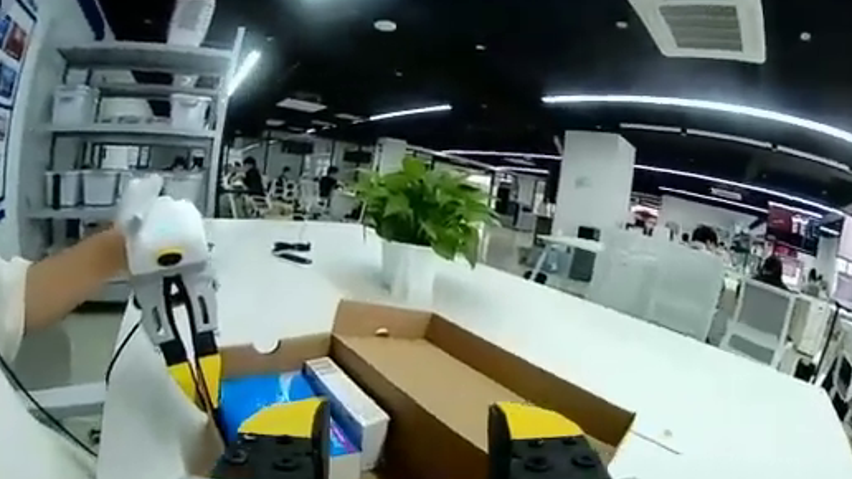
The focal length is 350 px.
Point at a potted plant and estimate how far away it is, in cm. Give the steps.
Position in the image: (426, 213)
Edges: (381, 239), (487, 202)
Size in the image = sqrt((487 - 381)**2 + (239 - 202)**2) = 112 px
Real size ~ 26.9 cm
Depth = focal length * real size / size in the image = 350 * 26.9 / 112 = 84.1 cm
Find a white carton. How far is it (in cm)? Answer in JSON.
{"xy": [360, 417], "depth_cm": 27.2}
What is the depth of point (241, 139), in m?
5.235
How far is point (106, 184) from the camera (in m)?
1.761
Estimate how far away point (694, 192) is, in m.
3.891
